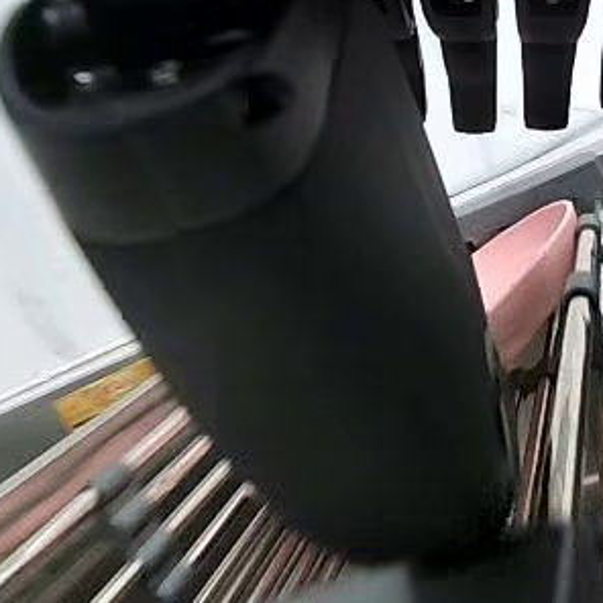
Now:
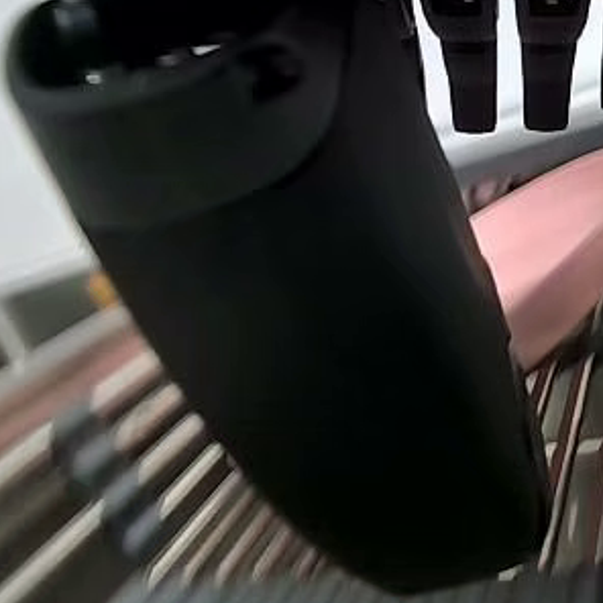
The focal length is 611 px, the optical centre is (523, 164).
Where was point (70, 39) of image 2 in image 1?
on the gripper
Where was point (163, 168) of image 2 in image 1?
on the gripper
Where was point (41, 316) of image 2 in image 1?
[13, 445]
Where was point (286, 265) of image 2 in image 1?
on the gripper
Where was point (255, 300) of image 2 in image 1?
on the gripper
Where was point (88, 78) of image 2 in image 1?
on the gripper
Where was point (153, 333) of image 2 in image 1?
on the gripper
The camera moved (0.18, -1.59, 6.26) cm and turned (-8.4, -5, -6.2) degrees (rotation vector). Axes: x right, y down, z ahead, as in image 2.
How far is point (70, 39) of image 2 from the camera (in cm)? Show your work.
Same point in image 1: it moves with the camera, so can't triangulate
Depth by eye ≈ 5.0 cm
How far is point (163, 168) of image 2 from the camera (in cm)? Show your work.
Same point in image 1: it moves with the camera, so can't triangulate
Depth by eye ≈ 5.0 cm
